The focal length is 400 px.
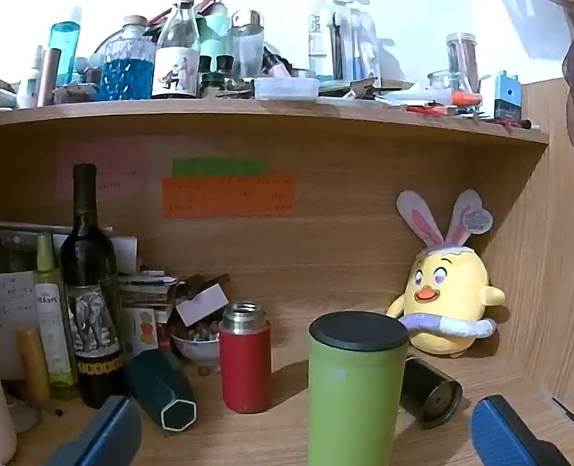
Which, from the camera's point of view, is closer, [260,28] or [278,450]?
[278,450]

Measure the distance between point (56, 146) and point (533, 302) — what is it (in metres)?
0.781

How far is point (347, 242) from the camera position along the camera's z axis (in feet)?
2.241

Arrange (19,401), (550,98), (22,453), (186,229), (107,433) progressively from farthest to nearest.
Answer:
(186,229)
(550,98)
(19,401)
(22,453)
(107,433)

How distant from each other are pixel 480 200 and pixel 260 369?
1.577 feet

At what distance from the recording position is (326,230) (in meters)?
0.673

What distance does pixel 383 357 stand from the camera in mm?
223

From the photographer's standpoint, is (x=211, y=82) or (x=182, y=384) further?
(x=211, y=82)

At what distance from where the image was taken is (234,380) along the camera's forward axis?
0.441 meters

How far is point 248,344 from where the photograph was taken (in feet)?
1.419

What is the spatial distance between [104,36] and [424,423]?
743mm

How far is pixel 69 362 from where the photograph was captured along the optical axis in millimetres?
443

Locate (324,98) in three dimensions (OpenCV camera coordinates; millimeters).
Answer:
(40, -150, 425)

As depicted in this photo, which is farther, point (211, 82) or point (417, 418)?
point (211, 82)

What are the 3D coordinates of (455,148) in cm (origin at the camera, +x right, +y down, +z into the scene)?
(31.3, -16.7, 69.3)

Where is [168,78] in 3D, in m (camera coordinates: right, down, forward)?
(-0.132, -0.174, 0.408)

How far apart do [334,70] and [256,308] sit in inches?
15.24

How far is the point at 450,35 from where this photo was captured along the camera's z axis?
605mm

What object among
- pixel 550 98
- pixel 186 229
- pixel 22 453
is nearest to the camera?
pixel 22 453

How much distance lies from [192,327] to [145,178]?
24.4 cm

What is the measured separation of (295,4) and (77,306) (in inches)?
22.88

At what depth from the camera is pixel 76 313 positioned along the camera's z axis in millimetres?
410

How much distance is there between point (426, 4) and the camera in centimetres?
66.0
